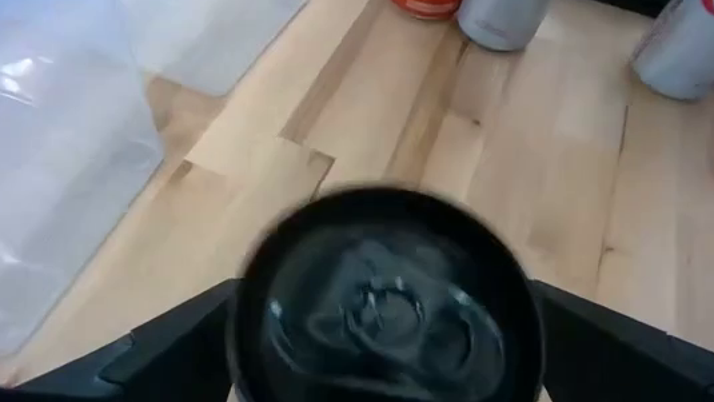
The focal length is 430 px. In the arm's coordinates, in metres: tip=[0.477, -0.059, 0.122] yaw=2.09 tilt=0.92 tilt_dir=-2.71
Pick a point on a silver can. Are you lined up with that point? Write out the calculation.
Silver can: pixel (506, 2)
Spot straight below the gripper: (338, 395)
Error right in the picture ≈ 0.116 m
Error up in the picture ≈ 0.262 m
Picture right, in the arm's axes = (cos(yaw), sin(yaw)) = (cos(2.09), sin(2.09)) = (-0.496, 0.868)
Picture up, in the arm's axes = (-sin(yaw), cos(yaw)) = (-0.868, -0.496)
Move = error right × picture right + error up × picture up = 0.116 × (-0.496, 0.868) + 0.262 × (-0.868, -0.496) = (-0.285, -0.029) m
Goal = tip + move = (0.477, -0.059) + (-0.285, -0.029) = (0.192, -0.088) m
Length of the move = √((-0.285)² + (-0.029)²) = 0.286 m
Lined up (within 0.02 m)? 0.286 ≥ 0.02, so no
